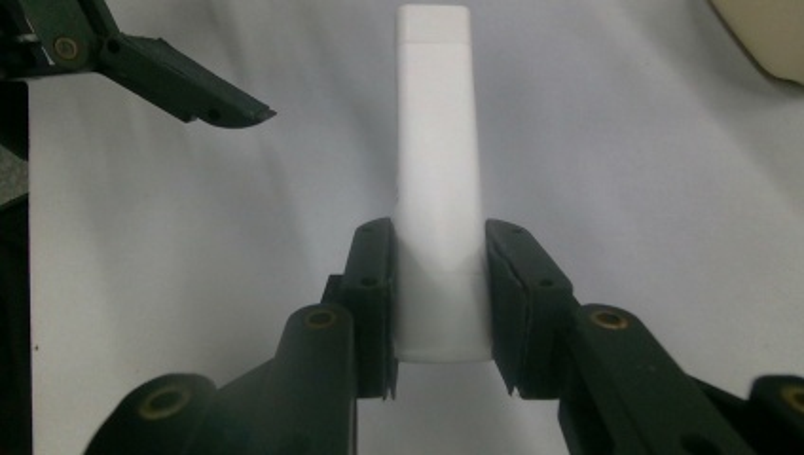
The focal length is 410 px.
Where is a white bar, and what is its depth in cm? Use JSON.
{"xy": [442, 332], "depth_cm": 7.9}
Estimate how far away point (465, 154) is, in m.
0.085
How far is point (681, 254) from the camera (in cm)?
14.5
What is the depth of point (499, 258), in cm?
7.9
